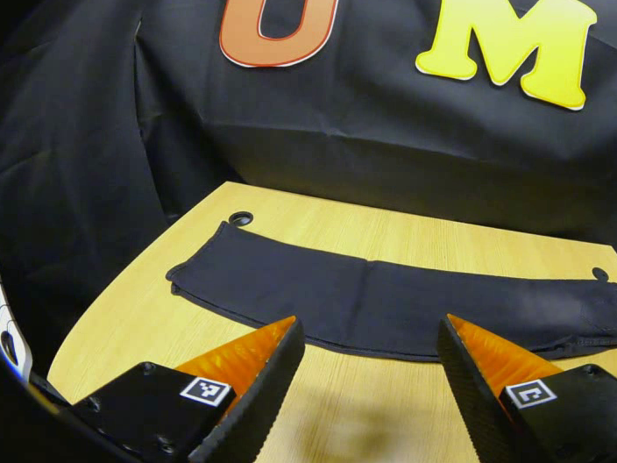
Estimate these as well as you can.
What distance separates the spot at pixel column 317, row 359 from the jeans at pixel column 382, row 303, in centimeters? 14.2 cm.
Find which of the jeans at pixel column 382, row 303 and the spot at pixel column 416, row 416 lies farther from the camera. The jeans at pixel column 382, row 303.
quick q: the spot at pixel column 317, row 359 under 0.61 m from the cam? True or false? True.
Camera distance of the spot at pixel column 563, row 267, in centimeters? 40.5 cm.
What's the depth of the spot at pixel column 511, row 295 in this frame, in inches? 14.8 in.
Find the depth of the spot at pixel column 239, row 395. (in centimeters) 8.0 cm.
